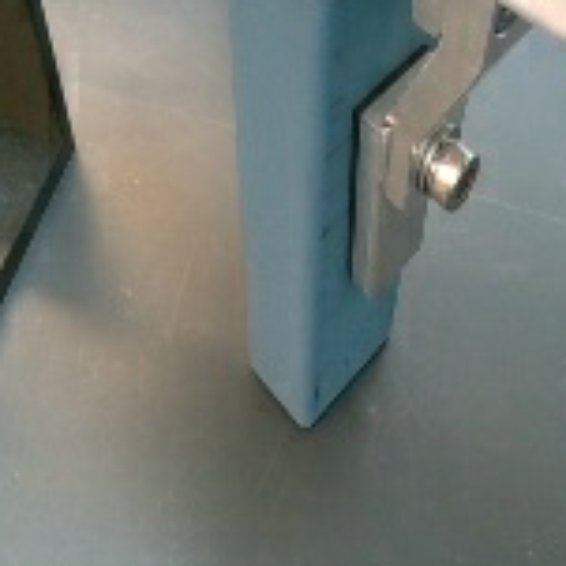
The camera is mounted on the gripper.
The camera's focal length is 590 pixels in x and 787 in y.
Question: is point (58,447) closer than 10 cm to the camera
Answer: No

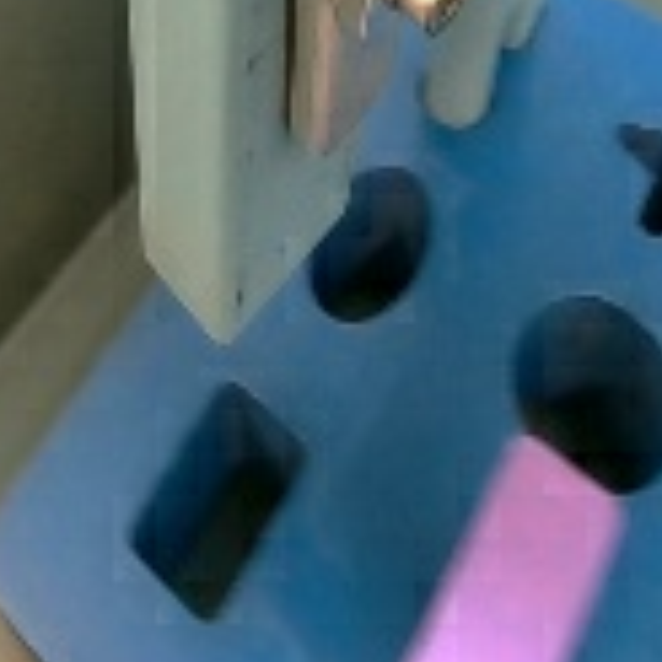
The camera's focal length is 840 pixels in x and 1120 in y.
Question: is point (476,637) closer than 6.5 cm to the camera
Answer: No

